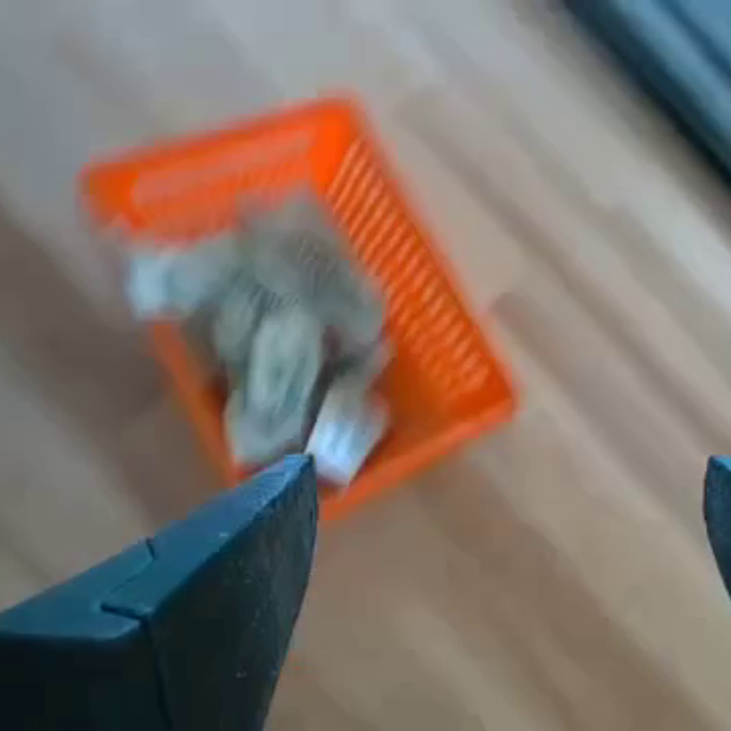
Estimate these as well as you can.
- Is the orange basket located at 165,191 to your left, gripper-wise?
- Yes
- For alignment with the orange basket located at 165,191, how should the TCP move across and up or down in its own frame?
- Left 12.6 centimeters / up 3.0 centimeters
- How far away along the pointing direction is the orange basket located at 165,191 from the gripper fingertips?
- 17.3 centimeters
